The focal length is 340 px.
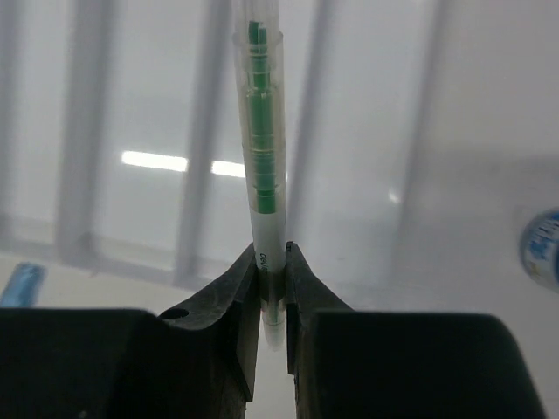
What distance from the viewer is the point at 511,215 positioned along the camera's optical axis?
25.9cm

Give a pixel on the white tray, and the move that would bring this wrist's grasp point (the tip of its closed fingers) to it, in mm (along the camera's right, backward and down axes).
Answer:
(203, 131), offset (-64, -134, -82)

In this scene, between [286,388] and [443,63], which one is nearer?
[443,63]

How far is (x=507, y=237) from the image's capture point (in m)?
0.260

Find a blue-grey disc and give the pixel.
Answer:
[546, 249]

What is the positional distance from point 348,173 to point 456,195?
8.4 cm

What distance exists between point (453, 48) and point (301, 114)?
0.123 m

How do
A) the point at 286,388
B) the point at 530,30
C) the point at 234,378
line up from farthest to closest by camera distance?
the point at 286,388 → the point at 530,30 → the point at 234,378

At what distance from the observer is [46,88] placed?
0.981 feet

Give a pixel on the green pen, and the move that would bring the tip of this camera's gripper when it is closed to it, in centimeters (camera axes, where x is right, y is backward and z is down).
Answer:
(262, 148), offset (-0.1, 5.9, -3.4)

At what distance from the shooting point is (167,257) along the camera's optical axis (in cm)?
29.8

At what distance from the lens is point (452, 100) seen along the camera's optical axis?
0.257m

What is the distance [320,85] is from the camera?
0.874ft

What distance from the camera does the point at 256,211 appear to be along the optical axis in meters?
0.101

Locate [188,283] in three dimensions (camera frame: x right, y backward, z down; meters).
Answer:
(-0.086, -0.298, 0.066)

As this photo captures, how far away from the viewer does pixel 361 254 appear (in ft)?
0.902

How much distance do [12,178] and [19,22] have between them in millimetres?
137

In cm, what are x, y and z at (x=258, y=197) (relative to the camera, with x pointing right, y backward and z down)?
(-0.8, -9.9, -0.3)

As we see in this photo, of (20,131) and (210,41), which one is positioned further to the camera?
(20,131)

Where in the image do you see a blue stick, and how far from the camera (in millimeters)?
(21, 284), 314 millimeters

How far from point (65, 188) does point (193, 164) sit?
124mm
